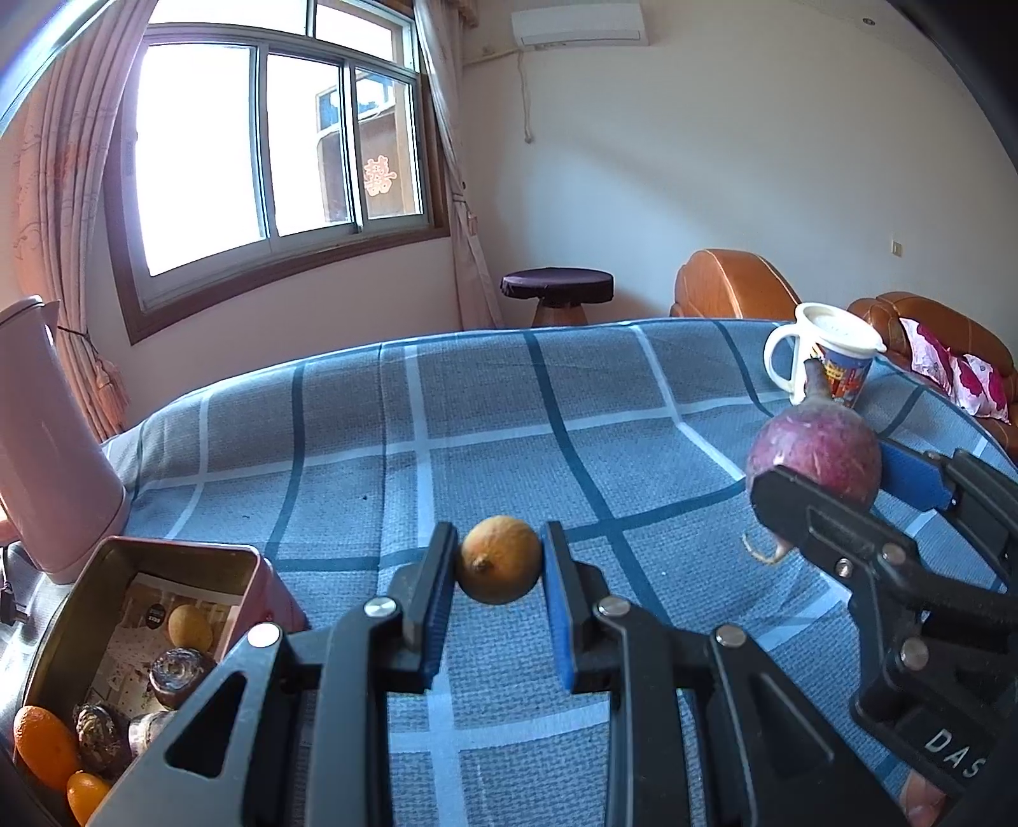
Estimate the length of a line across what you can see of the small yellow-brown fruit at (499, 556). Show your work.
Physical size: about 2.6 cm
Opposite edges: (495, 605), (503, 515)
Apparent size = sqrt((503 - 495)^2 + (605 - 515)^2) = 90 px
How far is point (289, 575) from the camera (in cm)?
19.1
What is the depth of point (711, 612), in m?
0.154
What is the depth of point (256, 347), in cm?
105.1
